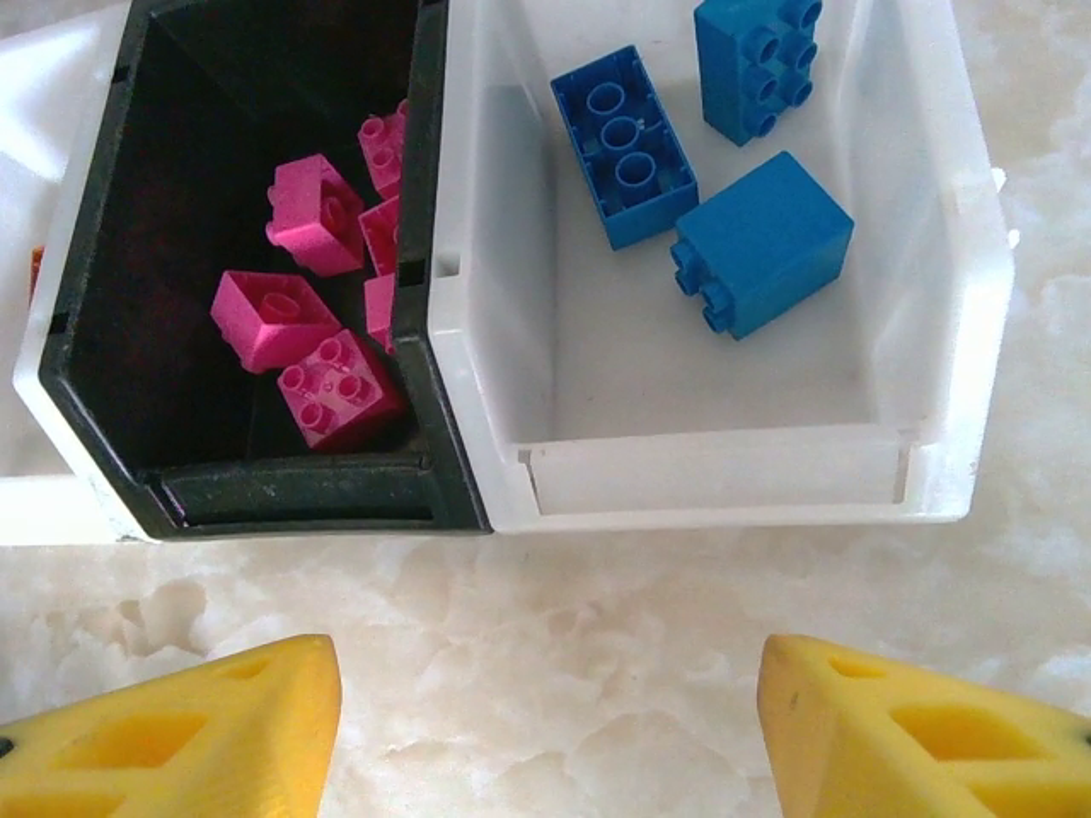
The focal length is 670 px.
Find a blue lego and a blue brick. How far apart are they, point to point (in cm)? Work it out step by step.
Blue lego: pixel (638, 171), depth ≈ 22.2 cm
Blue brick: pixel (756, 43), depth ≈ 19.2 cm
Offset in the image plane ≈ 4.0 cm
Depth offset = 22.2 − 19.2 = 3.0 cm
Distance = √(offset in the image plane² + depth offset²) = √(4.0² + 3.0²) = 5.0 cm
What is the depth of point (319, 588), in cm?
23.3
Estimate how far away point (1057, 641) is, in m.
0.171
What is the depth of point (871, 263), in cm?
19.4
